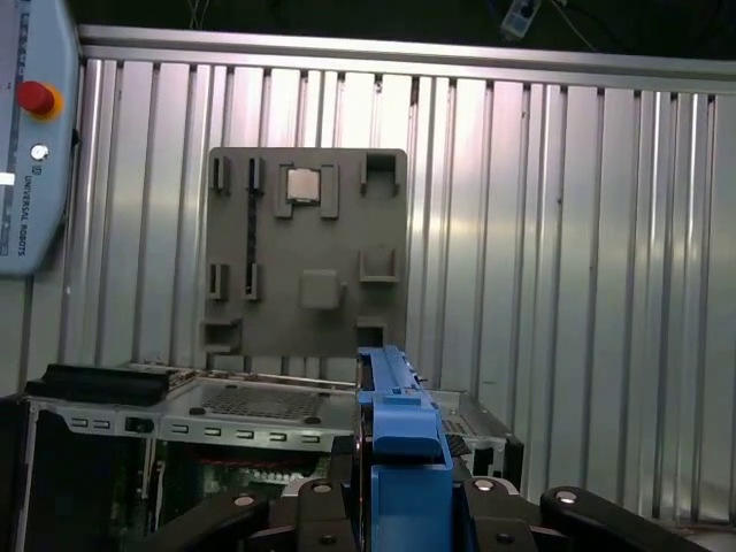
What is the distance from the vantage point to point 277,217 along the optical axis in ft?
1.54

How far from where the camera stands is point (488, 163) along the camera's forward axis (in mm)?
490

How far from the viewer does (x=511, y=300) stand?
482mm

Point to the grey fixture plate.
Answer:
[304, 253]

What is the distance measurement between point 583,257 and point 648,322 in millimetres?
98

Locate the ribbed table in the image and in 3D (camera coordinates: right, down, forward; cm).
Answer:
[575, 230], at (22.5, -5.4, 48.6)

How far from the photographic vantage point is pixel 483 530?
0.09 meters

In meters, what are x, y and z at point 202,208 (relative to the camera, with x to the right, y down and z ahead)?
(-0.173, -0.077, 0.486)

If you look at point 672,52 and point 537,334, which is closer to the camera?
point 537,334

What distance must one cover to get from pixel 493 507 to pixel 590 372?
42.9 centimetres

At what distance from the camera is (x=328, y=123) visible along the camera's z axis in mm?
489

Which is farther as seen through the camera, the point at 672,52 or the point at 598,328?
the point at 672,52

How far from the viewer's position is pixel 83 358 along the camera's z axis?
48.1 centimetres

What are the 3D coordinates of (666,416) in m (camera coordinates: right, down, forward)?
(0.319, 0.144, 0.478)

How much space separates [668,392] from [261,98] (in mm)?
536

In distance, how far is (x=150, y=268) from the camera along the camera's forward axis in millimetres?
484

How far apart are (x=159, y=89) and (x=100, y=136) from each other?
81 mm

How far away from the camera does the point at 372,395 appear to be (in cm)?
15.2

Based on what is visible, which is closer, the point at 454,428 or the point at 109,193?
the point at 454,428
